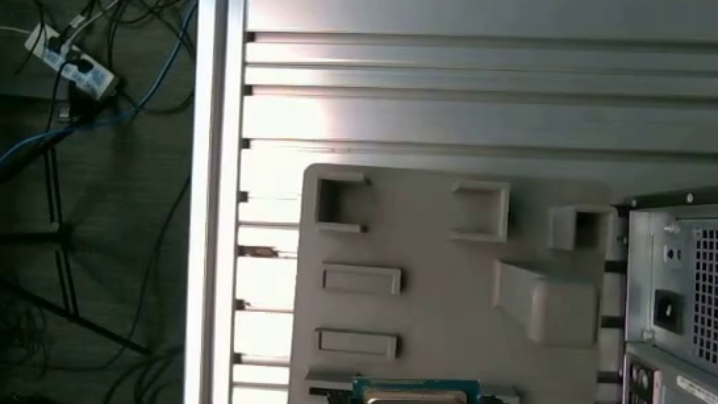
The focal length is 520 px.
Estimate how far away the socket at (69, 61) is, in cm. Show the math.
Actual size ≈ 24.1 cm
Opposite edges: (31, 33), (111, 92)
Size in the image = sqrt((111 - 31)^2 + (92 - 33)^2) = 99 px
Distance from the camera = focal length * actual size / size in the image = 520 * 24.1 / 99 = 126.6 cm
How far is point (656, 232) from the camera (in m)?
0.35
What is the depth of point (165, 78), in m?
1.25
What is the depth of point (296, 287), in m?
0.38
